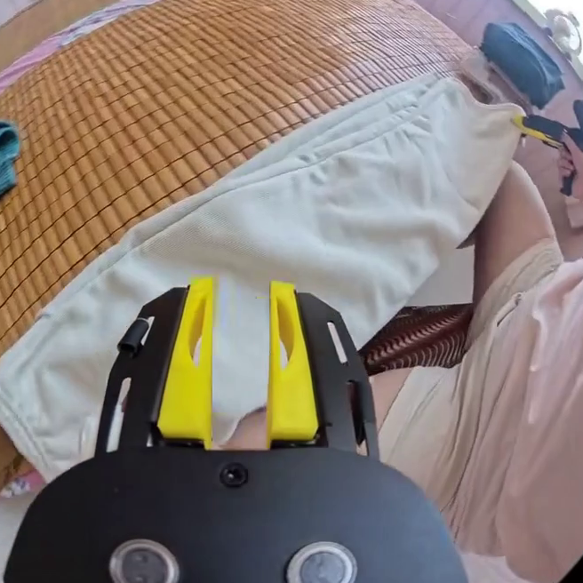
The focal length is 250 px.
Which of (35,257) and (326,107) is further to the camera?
(326,107)

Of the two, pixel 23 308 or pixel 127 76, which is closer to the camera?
pixel 23 308

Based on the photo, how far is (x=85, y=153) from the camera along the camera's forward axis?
284mm

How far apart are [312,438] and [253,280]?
0.230 m

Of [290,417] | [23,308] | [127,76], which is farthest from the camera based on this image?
[127,76]

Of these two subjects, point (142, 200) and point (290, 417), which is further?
point (142, 200)

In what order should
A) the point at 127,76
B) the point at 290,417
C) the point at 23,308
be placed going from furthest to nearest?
the point at 127,76 > the point at 23,308 > the point at 290,417

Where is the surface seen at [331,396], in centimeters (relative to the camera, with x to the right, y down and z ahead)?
(1.3, 3.2, 7.4)

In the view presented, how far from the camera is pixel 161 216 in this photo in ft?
0.805

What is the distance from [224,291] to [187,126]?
0.963 feet

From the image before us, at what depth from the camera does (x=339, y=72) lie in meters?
0.416

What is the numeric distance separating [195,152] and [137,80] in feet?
0.831

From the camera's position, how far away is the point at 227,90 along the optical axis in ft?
1.165

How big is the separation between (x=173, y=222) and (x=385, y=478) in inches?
11.12

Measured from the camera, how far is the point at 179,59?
1.122 ft

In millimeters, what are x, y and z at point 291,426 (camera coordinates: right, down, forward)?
(1, 37, 64)

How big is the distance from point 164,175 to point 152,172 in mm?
22

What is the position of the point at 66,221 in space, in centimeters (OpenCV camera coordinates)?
(-33.6, -10.5, 26.5)

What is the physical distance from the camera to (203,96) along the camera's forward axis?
0.344m

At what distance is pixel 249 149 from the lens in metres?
0.346

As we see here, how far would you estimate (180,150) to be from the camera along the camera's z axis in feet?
1.058

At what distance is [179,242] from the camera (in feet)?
0.835

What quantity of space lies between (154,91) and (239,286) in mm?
418
